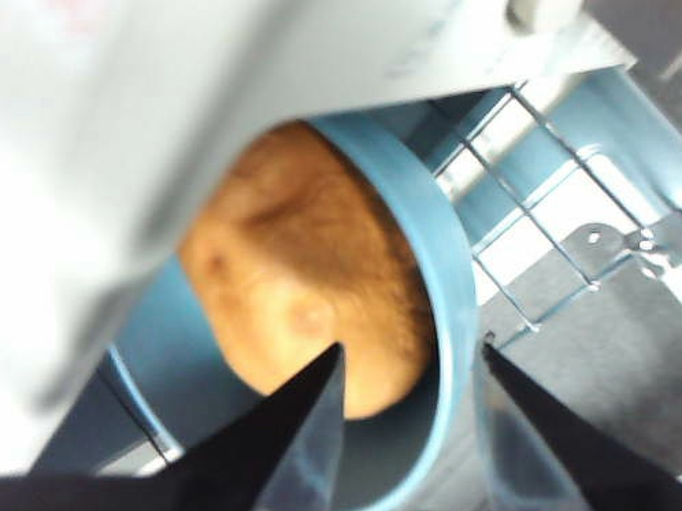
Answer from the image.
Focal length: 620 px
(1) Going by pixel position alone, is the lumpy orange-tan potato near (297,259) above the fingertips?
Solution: Yep.
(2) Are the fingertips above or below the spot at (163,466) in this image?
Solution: Above.
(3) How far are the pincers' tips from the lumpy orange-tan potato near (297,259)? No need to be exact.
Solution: Around 39 mm.
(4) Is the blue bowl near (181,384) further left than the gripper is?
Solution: Yep.
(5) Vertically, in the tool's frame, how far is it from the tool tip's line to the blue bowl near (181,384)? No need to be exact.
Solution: 43 mm down.
